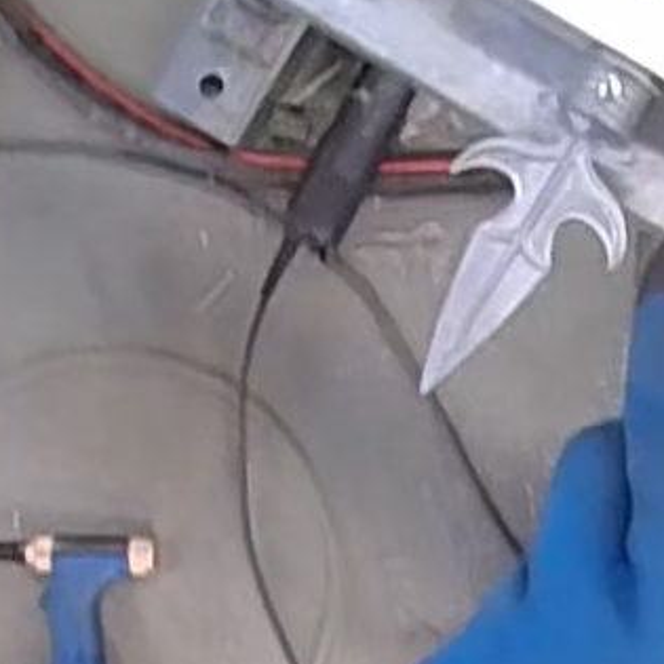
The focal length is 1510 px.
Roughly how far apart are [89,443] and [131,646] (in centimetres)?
18.9

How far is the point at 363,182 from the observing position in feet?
4.364

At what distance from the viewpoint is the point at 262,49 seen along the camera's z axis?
1.369 metres

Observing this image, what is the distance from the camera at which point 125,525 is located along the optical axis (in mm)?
1393

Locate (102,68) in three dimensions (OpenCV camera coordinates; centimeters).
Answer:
(-20.8, -24.1, 140.6)

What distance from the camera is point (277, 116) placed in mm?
1388

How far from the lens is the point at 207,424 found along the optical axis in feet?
4.582

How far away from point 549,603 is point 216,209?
1.150 metres

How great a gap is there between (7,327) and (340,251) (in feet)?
1.084

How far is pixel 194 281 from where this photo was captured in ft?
4.596

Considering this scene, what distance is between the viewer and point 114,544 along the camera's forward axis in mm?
1374

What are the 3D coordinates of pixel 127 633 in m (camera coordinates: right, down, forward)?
(-0.185, 0.275, 1.410)

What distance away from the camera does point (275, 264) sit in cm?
133.5

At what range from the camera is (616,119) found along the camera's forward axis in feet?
2.153

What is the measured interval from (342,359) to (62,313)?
10.63 inches

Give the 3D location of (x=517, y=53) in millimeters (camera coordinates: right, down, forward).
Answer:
(86, -128, 690)

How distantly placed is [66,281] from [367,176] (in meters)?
0.311

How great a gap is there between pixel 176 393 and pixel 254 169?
0.216m
